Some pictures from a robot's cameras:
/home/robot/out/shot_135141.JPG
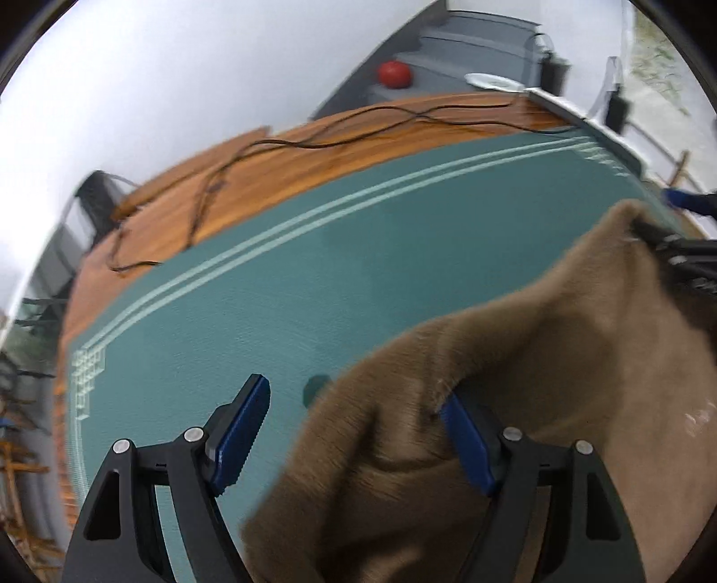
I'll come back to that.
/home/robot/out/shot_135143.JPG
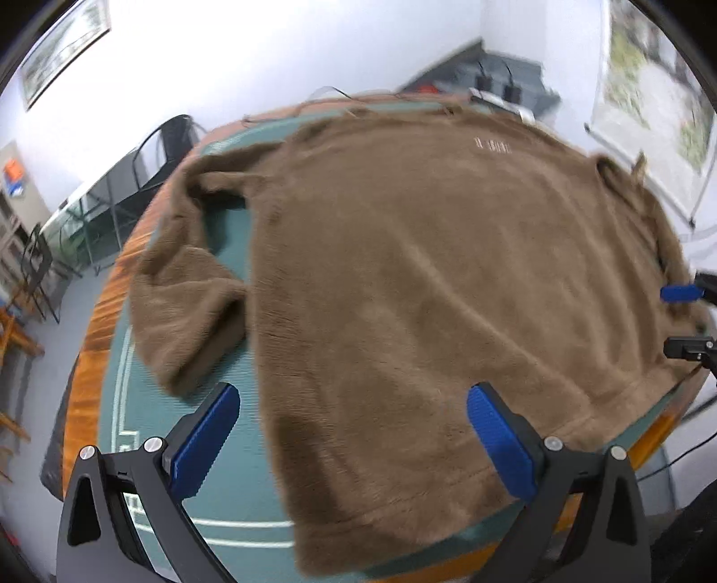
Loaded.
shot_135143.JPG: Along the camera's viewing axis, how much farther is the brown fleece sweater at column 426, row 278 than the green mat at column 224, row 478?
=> 6.6 cm.
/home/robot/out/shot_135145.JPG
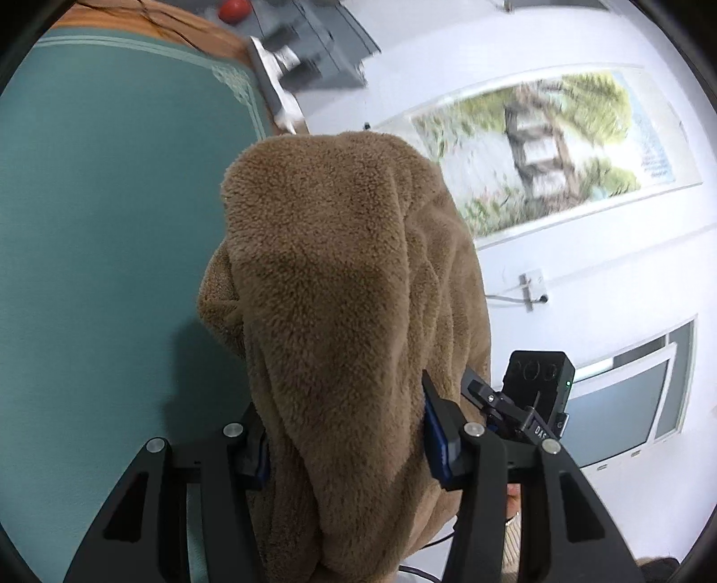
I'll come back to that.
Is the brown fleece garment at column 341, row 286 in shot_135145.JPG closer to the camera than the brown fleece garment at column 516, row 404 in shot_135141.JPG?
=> Yes.
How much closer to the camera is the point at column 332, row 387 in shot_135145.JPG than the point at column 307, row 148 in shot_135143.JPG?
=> 28.0 cm.
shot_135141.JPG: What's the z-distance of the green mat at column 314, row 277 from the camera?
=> 17.8 cm.
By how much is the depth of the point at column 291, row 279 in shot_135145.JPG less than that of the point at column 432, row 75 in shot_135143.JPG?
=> 145.1 cm.
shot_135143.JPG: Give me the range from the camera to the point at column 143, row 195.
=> 160.9 cm.
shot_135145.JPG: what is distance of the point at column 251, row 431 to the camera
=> 8.1 cm.
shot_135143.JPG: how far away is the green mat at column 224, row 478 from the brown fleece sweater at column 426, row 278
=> 19.6 cm.
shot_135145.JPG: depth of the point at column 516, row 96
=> 81.8 cm.
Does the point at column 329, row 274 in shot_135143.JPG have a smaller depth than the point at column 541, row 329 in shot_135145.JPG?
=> Yes.
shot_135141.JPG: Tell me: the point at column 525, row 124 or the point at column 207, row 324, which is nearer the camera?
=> The point at column 207, row 324.
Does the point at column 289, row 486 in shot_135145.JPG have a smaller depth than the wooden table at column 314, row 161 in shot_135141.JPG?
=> Yes.
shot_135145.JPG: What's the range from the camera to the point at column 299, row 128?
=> 44.1 cm.
